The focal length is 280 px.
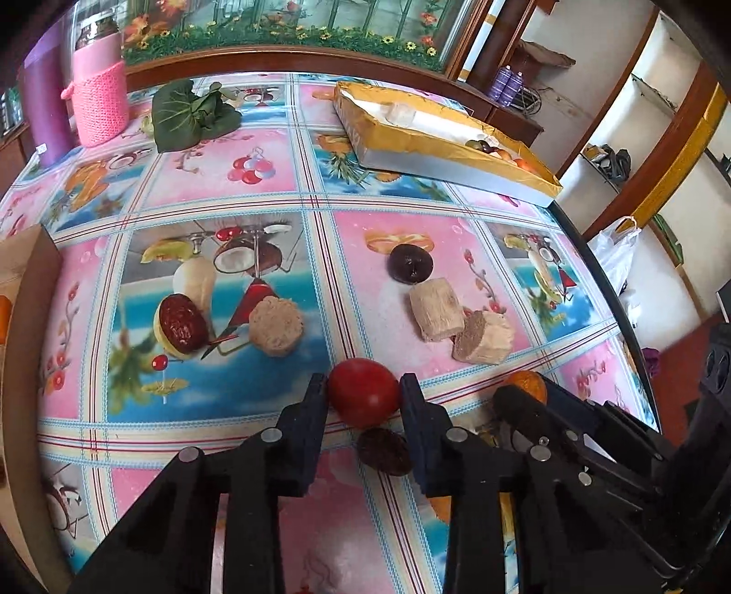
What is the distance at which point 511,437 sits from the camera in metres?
0.13

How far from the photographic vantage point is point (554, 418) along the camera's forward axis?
0.10m

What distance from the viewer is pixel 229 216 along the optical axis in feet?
0.55

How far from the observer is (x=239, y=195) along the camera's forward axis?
0.589 ft

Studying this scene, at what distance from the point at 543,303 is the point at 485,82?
1.48m

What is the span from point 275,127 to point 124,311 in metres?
0.24

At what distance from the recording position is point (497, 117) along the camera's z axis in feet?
3.35

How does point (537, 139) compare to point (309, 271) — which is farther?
point (537, 139)

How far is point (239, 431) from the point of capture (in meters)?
0.11

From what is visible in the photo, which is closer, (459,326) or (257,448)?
(257,448)

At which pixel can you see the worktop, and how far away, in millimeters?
(191, 183), 175 millimeters

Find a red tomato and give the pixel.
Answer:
(363, 391)

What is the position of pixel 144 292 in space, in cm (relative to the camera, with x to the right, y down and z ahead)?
(-12.6, -0.9, 12.5)

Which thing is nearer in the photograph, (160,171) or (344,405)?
(344,405)

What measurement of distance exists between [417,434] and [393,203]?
0.18 metres

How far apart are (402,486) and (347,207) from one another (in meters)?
0.18

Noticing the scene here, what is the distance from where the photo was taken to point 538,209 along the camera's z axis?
0.32 meters

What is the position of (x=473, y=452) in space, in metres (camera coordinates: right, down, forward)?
(0.031, 0.041, 0.068)

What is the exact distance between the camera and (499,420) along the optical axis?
0.14 metres
